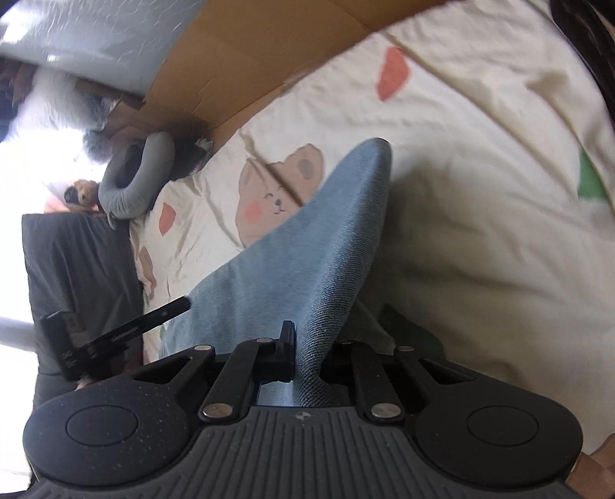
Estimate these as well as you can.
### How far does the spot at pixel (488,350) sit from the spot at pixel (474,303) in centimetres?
3.6

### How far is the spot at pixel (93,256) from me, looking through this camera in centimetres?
68.2

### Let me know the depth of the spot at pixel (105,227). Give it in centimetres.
70.1

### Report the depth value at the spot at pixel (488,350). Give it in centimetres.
16.3

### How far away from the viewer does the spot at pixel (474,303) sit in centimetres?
18.0

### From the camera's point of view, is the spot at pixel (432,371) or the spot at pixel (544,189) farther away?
spot at pixel (544,189)

